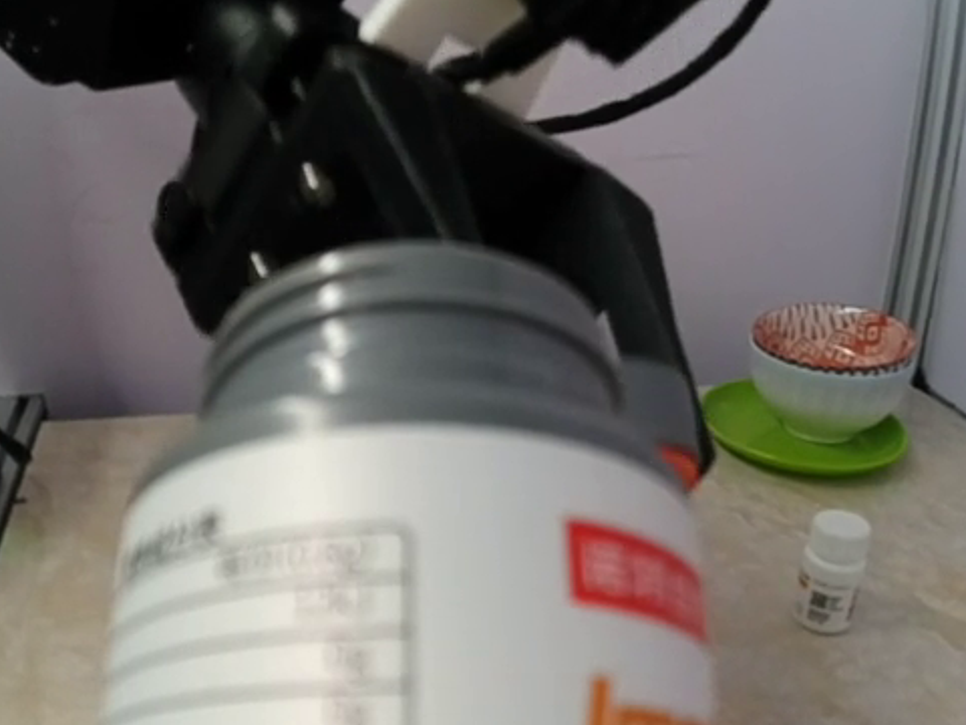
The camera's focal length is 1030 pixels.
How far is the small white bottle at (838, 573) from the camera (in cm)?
52.3
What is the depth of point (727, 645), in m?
0.50
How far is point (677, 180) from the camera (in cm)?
79.5
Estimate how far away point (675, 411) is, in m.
0.18
